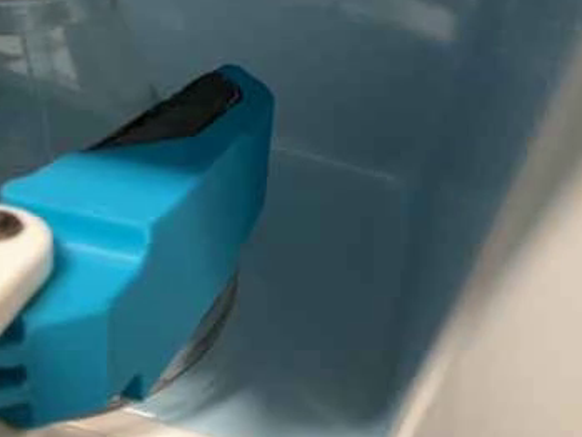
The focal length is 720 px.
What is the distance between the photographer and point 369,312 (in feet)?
0.784

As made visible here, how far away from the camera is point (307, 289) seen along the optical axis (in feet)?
0.797

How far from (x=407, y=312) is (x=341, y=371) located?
0.096 feet

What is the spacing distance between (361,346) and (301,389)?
25mm

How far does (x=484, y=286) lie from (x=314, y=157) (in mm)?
148

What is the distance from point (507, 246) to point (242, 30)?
156 mm

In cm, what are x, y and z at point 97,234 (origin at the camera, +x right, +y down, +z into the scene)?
(-2.1, 0.2, 8.1)

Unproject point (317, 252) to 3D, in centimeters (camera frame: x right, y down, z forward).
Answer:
(0.9, 1.2, 25.5)

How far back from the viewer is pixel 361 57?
0.262 meters

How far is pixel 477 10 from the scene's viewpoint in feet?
0.777

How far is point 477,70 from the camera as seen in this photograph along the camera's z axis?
0.228 meters

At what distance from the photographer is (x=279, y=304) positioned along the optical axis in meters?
0.237

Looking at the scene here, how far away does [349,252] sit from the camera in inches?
10.10

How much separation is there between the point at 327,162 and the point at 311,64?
0.042 m

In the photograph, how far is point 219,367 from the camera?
219 mm

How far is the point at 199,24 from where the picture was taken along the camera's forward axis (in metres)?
0.268

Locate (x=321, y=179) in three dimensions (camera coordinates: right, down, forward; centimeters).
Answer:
(1.2, -1.5, 28.2)
